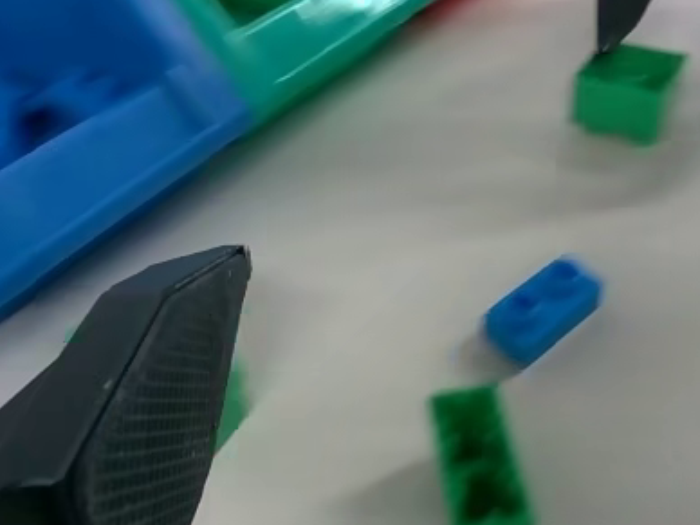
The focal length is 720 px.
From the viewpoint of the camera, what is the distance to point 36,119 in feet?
0.877

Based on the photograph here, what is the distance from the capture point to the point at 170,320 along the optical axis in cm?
7.7

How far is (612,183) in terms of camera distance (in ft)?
0.741

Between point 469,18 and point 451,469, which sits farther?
point 469,18

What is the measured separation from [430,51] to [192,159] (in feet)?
0.432

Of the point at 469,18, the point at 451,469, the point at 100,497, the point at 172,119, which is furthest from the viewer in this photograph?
the point at 469,18

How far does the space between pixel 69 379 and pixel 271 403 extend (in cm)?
11.8

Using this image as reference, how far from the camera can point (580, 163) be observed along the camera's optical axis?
0.236 m

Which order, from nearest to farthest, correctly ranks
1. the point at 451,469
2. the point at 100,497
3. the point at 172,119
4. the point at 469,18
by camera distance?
the point at 100,497 → the point at 451,469 → the point at 172,119 → the point at 469,18

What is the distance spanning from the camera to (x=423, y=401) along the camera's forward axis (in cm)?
17.7

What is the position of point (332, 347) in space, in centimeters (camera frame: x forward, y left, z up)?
(19.5, 0.4, -2.3)

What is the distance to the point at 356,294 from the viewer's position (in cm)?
20.8

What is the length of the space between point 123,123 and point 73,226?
0.116ft

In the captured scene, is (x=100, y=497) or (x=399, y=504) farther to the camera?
(x=399, y=504)

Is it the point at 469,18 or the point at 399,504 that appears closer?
the point at 399,504

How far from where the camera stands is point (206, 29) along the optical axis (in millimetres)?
235

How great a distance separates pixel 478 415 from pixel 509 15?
228 mm

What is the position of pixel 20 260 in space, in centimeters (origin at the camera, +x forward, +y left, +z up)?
(19.7, 8.5, 0.1)

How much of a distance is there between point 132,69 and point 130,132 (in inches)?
1.55

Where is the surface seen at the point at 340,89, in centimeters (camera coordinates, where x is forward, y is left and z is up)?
(29.5, 0.4, 7.2)

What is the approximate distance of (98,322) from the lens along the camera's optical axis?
3.00 inches

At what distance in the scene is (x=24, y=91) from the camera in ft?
0.976
